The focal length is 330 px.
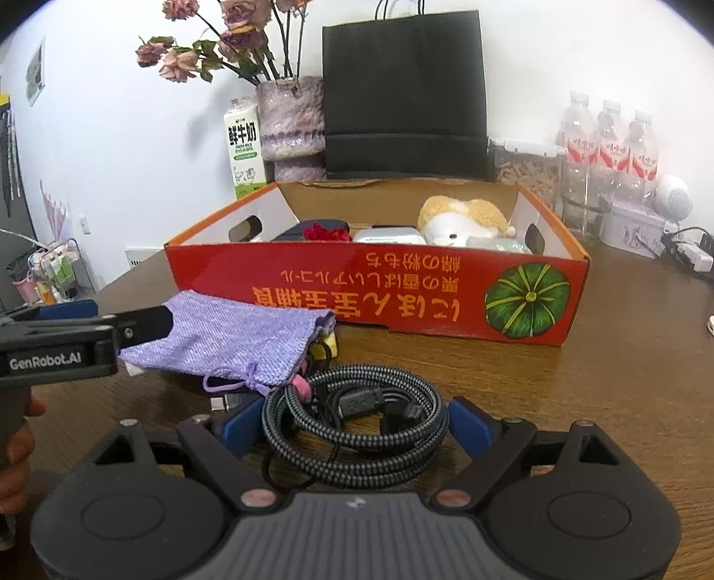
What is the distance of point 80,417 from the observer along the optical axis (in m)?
0.185

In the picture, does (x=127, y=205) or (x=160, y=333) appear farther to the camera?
(x=127, y=205)

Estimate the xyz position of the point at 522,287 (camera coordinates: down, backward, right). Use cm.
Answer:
(-2.3, -19.5, 10.6)

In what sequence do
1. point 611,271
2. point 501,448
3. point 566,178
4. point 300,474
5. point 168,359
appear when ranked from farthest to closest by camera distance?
point 566,178, point 611,271, point 168,359, point 300,474, point 501,448

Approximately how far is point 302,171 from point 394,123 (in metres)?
0.189

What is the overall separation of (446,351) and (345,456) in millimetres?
112

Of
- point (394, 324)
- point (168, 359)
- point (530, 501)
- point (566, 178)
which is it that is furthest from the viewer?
point (566, 178)

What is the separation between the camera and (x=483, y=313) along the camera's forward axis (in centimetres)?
21.5

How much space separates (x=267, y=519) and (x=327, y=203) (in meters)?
0.432

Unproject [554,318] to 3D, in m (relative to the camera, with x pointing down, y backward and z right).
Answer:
(-0.003, -0.202, 0.136)

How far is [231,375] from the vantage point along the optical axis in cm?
18.0

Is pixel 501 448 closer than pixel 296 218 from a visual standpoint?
Yes

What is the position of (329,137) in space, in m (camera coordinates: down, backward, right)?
(-0.303, -0.482, -0.048)

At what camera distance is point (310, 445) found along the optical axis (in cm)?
15.3

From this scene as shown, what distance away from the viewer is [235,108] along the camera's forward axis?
0.521m

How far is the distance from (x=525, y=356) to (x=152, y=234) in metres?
1.169

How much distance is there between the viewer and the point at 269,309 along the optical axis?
9.14 inches

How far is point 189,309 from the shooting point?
23.6cm

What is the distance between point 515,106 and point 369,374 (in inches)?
21.33

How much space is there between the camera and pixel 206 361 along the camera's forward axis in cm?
18.8

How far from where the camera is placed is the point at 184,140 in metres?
0.711

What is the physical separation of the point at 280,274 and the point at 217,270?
0.059m

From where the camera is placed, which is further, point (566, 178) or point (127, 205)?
point (127, 205)
